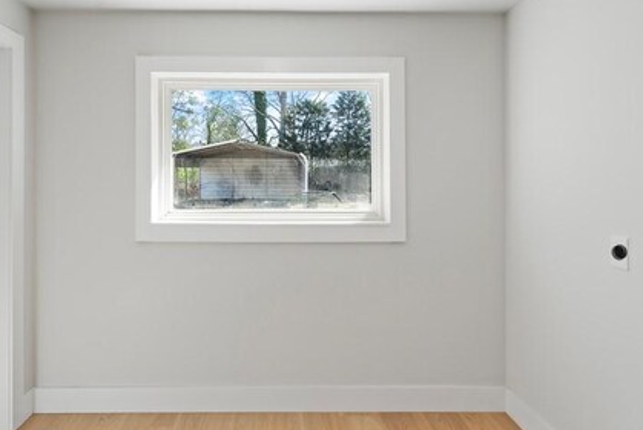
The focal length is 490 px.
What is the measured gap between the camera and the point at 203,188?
9.51ft

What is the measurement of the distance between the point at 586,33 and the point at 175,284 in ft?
7.72

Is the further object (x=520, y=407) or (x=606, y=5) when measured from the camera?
(x=520, y=407)

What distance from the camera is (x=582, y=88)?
2168 mm

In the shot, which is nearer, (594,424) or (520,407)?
(594,424)

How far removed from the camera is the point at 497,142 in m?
2.88

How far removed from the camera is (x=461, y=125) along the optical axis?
285cm

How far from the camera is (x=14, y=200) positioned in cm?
239

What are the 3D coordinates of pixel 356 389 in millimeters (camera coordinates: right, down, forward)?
(188, 973, 2899)

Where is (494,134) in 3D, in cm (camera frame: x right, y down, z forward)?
(98, -47, 287)

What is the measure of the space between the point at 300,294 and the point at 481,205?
1150 mm

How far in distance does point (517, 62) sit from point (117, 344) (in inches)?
106

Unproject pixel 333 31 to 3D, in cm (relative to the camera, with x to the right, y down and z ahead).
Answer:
(7, -105, 273)

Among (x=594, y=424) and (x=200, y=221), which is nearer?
(x=594, y=424)

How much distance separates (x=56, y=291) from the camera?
2.69 m

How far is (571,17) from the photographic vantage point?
2.20 metres

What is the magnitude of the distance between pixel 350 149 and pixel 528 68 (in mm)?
1049

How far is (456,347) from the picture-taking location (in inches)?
116

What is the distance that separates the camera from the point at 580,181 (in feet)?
7.27

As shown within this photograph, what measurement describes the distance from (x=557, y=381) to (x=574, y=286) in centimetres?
49

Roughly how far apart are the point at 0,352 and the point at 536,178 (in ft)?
9.35
